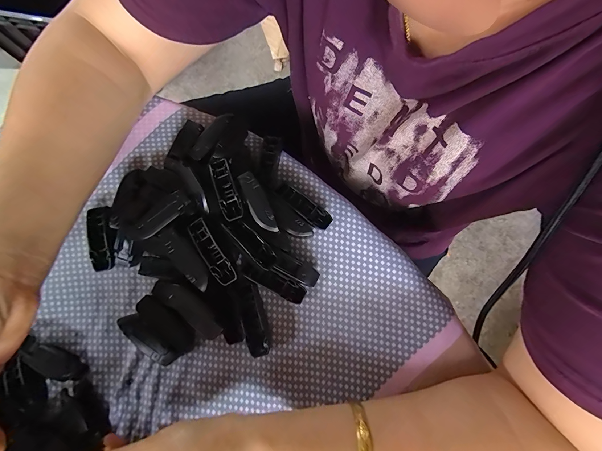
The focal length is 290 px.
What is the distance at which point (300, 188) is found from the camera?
10.46 inches

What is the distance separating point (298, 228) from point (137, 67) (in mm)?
193

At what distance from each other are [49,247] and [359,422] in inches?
9.03

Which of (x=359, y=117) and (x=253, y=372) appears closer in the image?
(x=253, y=372)

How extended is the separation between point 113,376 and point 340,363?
187 mm

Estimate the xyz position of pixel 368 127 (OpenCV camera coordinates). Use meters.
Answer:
(0.064, -0.093, 0.273)

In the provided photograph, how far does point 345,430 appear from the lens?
18.0 centimetres

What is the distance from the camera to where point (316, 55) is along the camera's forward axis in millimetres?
240

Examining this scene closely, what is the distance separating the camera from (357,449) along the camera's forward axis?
0.17 metres

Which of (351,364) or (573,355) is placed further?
(351,364)

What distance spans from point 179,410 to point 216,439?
8.7cm

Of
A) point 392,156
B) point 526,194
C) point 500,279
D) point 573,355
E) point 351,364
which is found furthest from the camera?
point 500,279

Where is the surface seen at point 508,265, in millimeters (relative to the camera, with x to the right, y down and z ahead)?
(732, 142, 1015)

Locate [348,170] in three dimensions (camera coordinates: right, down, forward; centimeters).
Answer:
(5.4, -6.1, 32.4)

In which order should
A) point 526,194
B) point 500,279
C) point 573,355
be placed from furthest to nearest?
point 500,279
point 526,194
point 573,355

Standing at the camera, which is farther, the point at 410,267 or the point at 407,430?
the point at 410,267

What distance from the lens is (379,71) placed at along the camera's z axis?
0.23 m

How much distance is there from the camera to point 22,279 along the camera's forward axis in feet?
0.56

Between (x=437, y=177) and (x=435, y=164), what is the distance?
0.01 metres

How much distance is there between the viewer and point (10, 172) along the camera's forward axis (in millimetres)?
175

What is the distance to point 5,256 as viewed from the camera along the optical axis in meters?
0.16

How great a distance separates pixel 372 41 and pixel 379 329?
0.723 feet

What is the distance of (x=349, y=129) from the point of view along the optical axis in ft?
0.94
